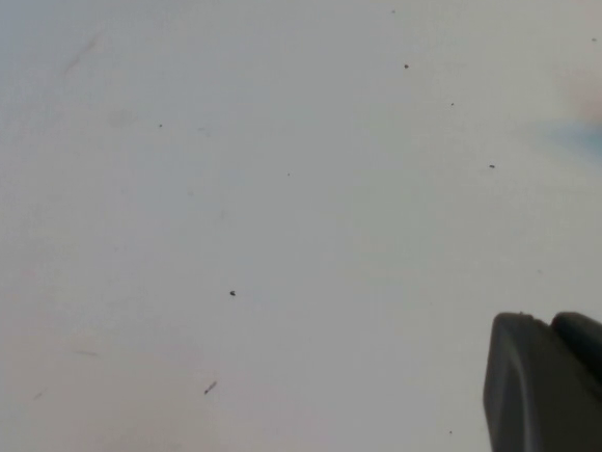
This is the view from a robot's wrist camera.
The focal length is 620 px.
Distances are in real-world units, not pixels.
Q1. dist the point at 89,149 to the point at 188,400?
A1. 17.9 centimeters

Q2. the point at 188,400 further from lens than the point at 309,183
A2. No

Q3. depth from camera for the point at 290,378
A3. 26.1 centimeters

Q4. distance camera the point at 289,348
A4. 27.2 centimeters

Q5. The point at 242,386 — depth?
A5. 26.0 centimeters

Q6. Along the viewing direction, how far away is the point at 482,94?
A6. 39.1 centimeters

